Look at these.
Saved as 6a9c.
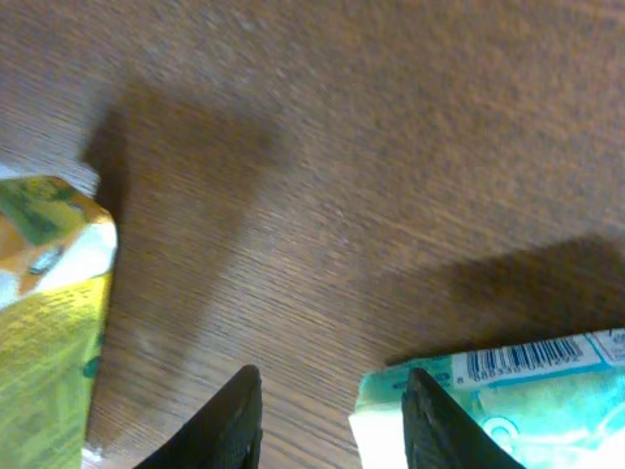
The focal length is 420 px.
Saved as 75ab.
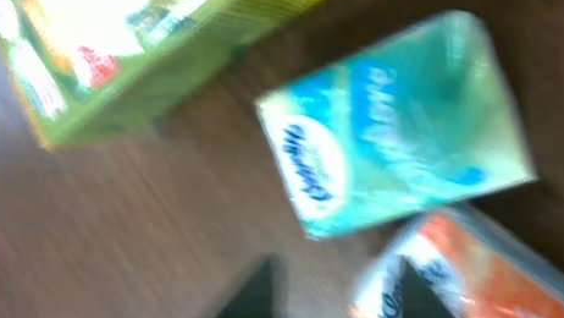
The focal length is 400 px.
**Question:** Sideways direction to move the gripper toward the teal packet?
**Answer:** Right.

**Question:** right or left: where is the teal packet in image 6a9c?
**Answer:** Right.

